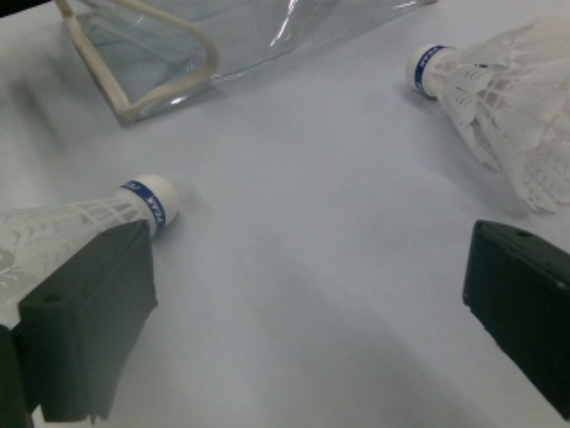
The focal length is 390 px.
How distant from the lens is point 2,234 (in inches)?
4.38

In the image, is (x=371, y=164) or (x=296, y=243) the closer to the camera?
(x=296, y=243)

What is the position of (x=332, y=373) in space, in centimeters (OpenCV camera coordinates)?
(1.6, 5.4, 13.1)

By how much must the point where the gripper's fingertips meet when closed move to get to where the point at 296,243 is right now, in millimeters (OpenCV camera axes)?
(-1, 6, 54)

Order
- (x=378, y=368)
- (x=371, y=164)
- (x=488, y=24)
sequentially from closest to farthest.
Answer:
(x=378, y=368)
(x=371, y=164)
(x=488, y=24)

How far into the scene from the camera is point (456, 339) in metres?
0.13

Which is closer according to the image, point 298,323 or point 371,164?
point 298,323

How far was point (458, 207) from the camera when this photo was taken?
170 mm

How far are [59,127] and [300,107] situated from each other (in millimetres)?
155

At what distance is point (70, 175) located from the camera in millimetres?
213

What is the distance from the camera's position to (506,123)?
5.95 inches

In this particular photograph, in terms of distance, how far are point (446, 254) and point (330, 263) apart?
46 mm

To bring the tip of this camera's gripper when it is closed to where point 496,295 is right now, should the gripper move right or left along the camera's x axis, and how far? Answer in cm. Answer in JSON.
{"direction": "right", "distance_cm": 4.2}

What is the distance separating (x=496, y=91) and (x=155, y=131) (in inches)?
6.99

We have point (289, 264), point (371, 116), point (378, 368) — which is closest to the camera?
point (378, 368)

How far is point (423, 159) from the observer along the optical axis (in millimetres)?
190

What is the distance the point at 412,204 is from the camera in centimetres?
17.3

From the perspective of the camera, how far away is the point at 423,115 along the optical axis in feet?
0.69

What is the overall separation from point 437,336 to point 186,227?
114 mm

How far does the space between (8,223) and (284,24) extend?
248 mm

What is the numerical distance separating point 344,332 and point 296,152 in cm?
10.0

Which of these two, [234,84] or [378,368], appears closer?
[378,368]

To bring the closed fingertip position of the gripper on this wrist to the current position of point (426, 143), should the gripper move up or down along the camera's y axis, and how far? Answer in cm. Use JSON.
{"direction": "up", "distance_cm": 4.2}

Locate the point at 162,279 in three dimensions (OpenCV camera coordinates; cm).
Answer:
(-5.2, 2.8, 16.3)

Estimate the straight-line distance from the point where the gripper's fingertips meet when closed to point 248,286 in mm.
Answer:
53

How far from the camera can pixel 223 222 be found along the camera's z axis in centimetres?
17.9

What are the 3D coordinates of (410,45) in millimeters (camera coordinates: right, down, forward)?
(83, -112, 258)
